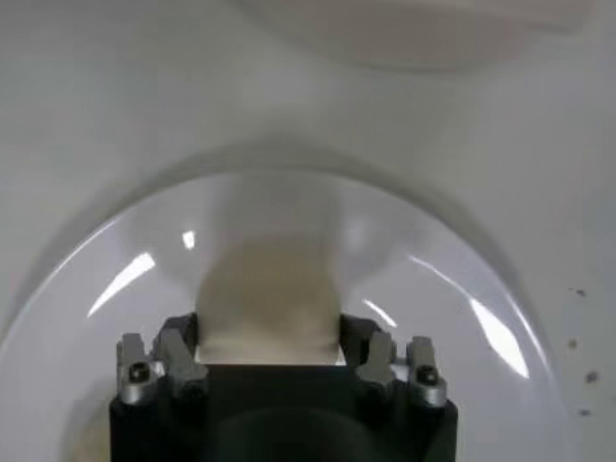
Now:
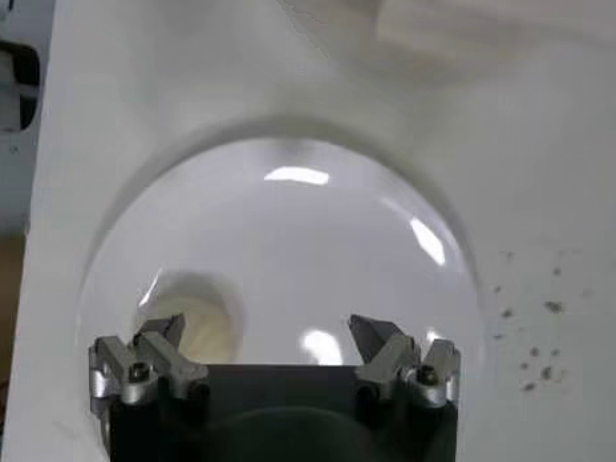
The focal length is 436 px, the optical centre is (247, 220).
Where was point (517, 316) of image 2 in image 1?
[606, 380]
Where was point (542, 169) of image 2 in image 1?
[607, 176]
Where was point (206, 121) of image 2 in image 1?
[154, 165]
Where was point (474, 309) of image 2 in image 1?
[550, 380]
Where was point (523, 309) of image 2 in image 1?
[614, 370]
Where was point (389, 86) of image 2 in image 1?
[391, 92]
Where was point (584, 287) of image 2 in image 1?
out of view
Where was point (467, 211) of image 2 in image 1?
[517, 244]
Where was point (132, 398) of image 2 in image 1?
on the gripper
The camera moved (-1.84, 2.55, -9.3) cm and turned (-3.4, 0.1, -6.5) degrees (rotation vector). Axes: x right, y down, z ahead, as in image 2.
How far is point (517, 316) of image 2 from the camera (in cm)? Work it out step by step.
Same point in image 1: (606, 380)
Lens distortion: small
With the camera's turn undone = (606, 380) rotated by (3.4, -0.1, 6.5) degrees = (578, 389)
Parallax in y = 389 − 316 = 73 px
Pixels from centre = 389 − 220 = 169 px
Depth = (focal length × move down − pixels from centre × move ahead) / parallax = (436 × 2.55 − 169 × (-9.3)) / 73 = (1111.8 − (-1571.7)) / 73 = 2683.5 / 73 = 36.8 cm
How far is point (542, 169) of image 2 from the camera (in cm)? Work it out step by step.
Same point in image 1: (607, 176)
Lens distortion: small
With the camera's turn undone = (607, 176) rotated by (3.4, -0.1, 6.5) degrees = (612, 191)
Parallax in x = 612 − 542 = 70 px
Pixels from centre = 612 − 247 = 365 px
Depth = (focal length × move right − pixels from centre × move ahead) / parallax = (436 × (-1.84) − 365 × (-9.3)) / 70 = (-802.24 − (-3394.5)) / 70 = 2592.26 / 70 = 37.0 cm
